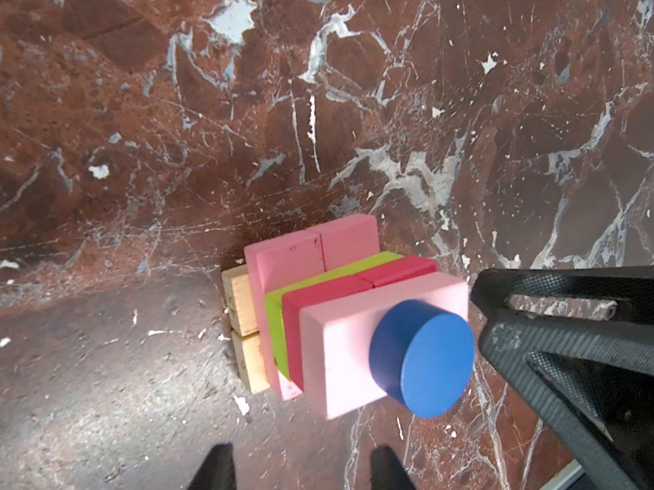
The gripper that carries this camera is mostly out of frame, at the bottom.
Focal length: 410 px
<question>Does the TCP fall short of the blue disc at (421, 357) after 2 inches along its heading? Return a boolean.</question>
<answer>False</answer>
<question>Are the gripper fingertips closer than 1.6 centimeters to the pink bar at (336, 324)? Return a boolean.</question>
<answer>False</answer>
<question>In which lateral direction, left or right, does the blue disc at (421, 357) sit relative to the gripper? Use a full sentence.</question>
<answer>To bring the tool in line with the blue disc at (421, 357), nudge it right.</answer>
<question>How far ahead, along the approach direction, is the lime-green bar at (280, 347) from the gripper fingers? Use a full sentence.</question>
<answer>In the pointing direction, the distance still to close between the jaws and the lime-green bar at (280, 347) is 5.9 centimeters.</answer>
